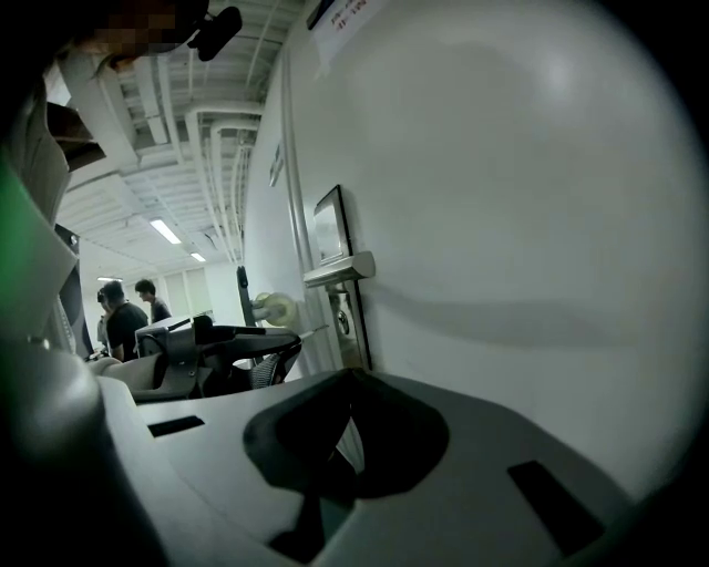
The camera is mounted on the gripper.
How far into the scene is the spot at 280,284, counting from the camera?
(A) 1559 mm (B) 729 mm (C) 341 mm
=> B
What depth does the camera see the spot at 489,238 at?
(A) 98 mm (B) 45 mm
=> A
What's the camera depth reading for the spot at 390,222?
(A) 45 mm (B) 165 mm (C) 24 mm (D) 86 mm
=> B
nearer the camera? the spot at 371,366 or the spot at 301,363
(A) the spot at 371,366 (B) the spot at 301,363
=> A
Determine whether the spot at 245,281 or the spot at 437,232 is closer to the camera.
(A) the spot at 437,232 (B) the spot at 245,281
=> A
